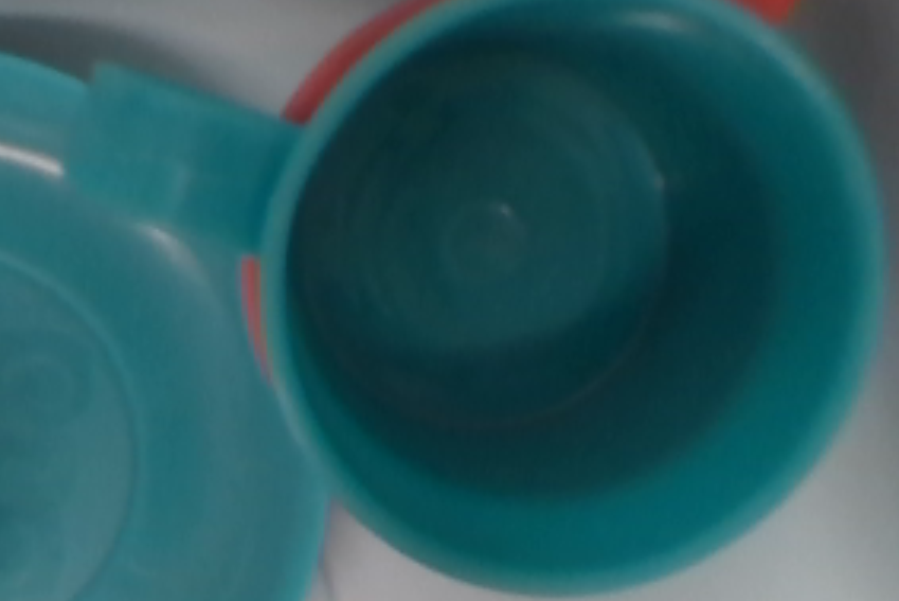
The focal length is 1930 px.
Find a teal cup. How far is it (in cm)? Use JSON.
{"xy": [560, 230], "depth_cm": 21.9}
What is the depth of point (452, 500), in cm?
19.4
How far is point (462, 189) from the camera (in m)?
0.218
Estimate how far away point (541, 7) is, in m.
0.180
